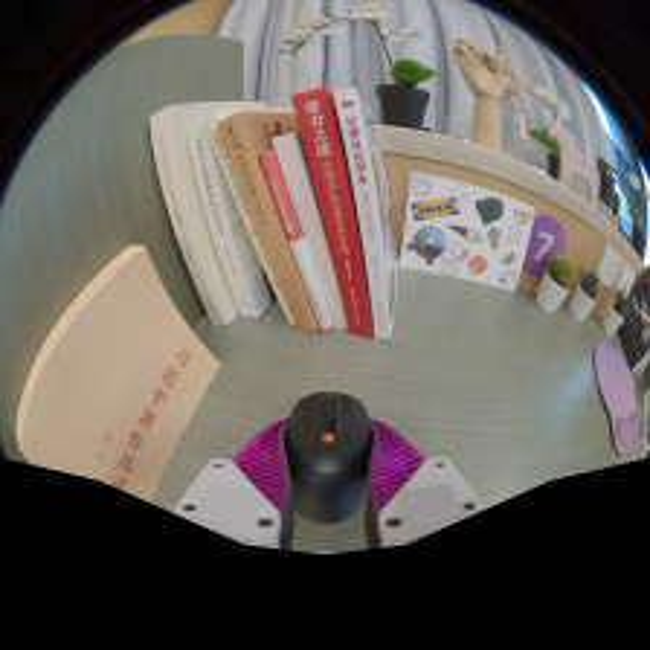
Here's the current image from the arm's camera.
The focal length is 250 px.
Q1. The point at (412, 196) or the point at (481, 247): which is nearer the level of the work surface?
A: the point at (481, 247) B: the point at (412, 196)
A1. A

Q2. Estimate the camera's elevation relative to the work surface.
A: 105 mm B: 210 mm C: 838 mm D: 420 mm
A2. B

